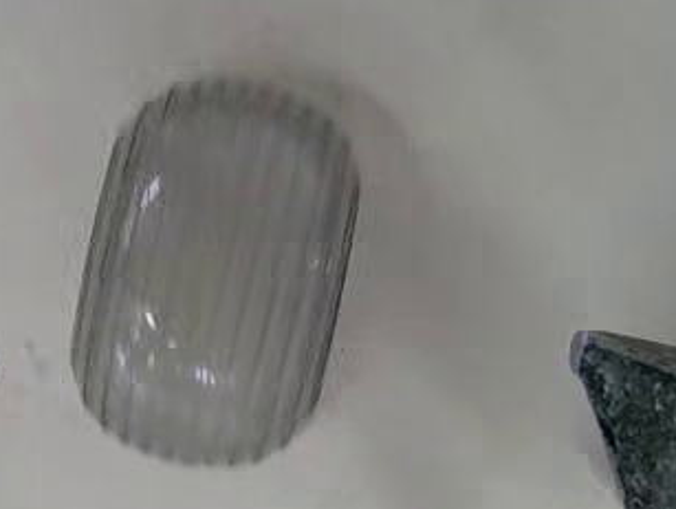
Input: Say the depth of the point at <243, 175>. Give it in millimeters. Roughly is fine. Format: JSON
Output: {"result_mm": 153}
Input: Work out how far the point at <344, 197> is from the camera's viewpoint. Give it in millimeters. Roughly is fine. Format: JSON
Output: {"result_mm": 162}
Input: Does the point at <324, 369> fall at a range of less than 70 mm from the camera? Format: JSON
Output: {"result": false}
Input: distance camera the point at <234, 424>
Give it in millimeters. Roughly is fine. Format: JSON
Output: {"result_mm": 152}
